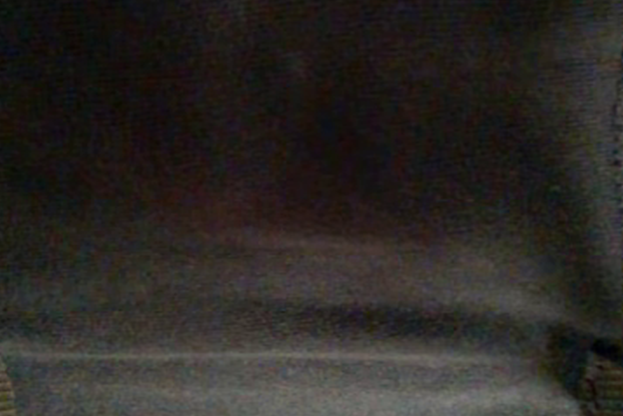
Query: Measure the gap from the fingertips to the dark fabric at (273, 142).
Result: 4.4 cm
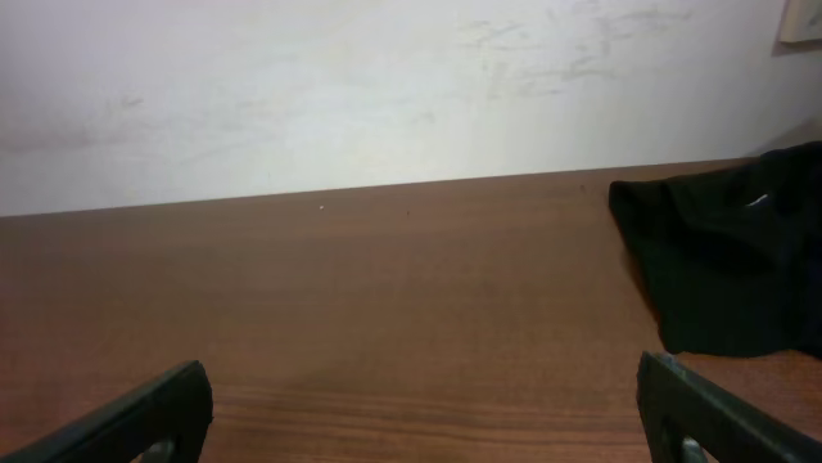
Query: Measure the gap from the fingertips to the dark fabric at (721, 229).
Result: 34.4 cm
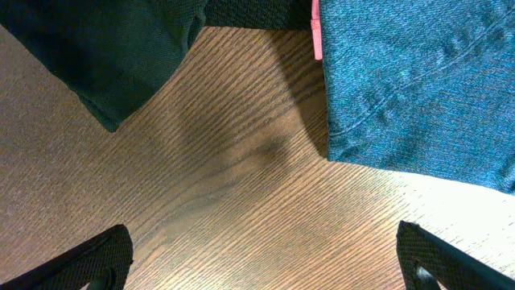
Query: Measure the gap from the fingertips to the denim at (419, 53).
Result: 10.9 cm
